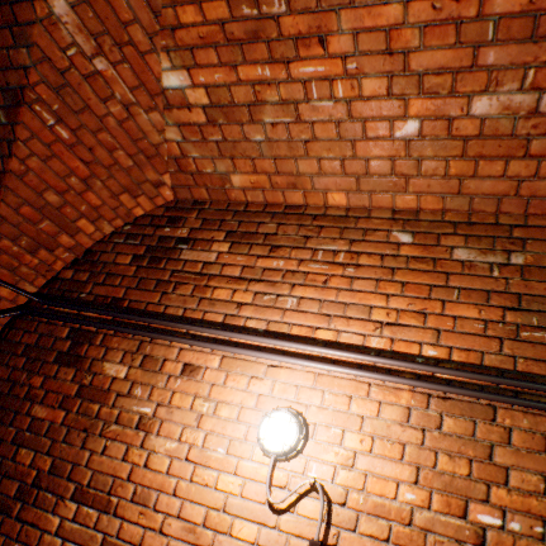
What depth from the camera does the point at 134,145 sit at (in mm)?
2993

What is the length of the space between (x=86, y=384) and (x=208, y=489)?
1152 millimetres

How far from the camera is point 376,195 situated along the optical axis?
104 inches

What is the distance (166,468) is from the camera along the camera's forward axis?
2.25 meters

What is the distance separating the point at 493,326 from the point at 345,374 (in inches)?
33.1

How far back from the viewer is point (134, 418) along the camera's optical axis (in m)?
2.49

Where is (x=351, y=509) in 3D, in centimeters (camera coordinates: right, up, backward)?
(38, -115, -182)

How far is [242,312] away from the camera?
2.63 m

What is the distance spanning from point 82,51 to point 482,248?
8.23 feet

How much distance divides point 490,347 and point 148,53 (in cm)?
250

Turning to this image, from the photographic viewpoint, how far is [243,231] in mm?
2995

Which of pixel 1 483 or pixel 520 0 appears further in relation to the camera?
pixel 1 483

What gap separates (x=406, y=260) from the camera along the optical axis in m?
2.43

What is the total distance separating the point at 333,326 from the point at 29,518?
208cm

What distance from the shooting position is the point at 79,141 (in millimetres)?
2883

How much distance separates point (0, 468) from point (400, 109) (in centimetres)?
320

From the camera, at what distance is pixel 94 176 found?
122 inches

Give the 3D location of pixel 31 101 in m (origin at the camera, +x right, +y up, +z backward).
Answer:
(-1.38, 0.97, -2.64)

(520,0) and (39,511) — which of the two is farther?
(39,511)

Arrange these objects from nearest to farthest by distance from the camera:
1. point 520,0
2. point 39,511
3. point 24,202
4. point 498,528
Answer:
point 498,528 < point 520,0 < point 39,511 < point 24,202

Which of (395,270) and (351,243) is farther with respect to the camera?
(351,243)

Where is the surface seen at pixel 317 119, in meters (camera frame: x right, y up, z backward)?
(0.27, 0.87, -2.43)

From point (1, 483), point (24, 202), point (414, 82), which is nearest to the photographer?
point (414, 82)
